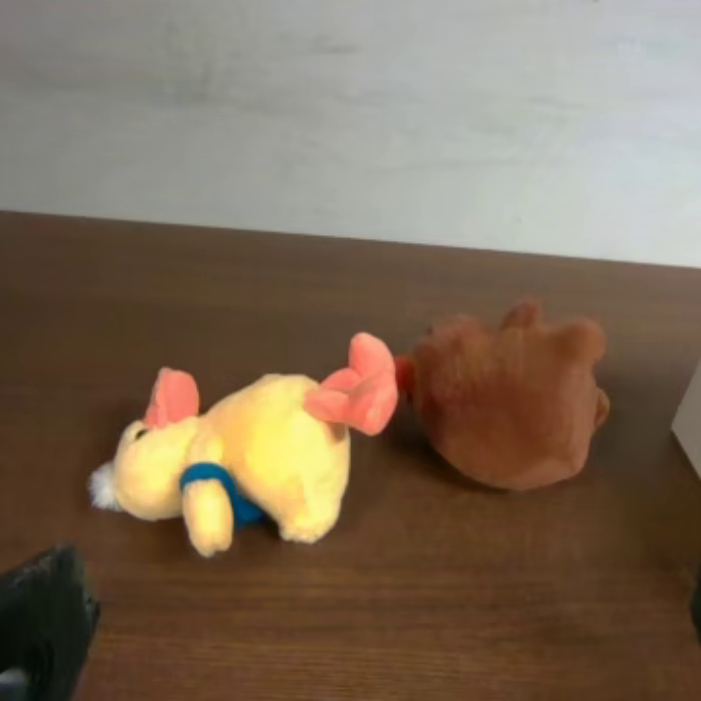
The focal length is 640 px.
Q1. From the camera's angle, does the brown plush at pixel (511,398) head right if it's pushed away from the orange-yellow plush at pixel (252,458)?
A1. yes

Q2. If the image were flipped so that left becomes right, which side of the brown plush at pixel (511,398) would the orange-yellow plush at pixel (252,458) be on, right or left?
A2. right

